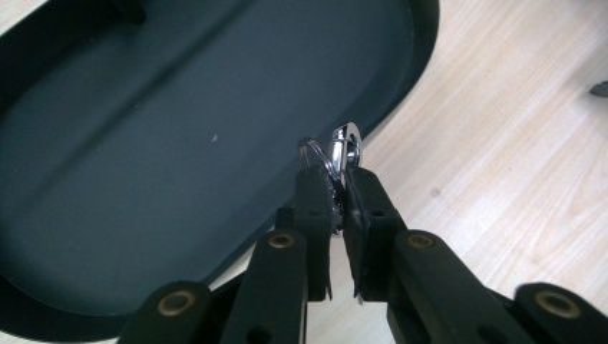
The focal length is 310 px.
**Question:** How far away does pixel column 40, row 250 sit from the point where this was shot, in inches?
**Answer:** 6.7 inches

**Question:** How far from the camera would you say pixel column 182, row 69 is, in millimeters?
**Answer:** 183 millimeters

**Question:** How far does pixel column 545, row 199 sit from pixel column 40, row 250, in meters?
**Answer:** 0.314 meters

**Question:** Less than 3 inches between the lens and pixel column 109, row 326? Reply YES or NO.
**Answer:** NO

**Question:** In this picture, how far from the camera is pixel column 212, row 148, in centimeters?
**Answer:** 18.3 centimeters

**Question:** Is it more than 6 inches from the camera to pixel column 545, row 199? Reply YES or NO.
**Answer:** YES

